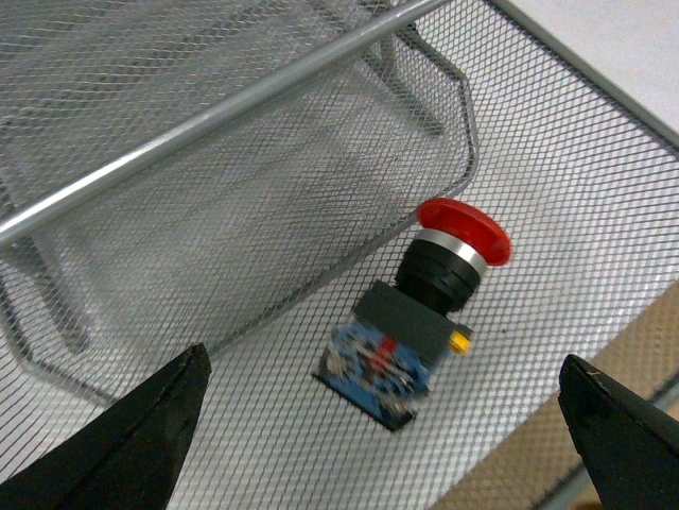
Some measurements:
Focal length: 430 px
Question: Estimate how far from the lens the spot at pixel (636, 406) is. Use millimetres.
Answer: roughly 79 mm

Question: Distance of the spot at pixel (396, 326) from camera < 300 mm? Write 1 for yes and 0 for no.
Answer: 1

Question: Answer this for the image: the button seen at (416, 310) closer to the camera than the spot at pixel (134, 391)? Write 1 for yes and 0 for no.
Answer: 0

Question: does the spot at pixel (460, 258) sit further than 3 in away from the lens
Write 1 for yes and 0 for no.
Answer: 1

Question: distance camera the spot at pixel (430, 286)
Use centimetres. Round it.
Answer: roughly 14 cm

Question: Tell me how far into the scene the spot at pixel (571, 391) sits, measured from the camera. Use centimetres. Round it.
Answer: roughly 9 cm

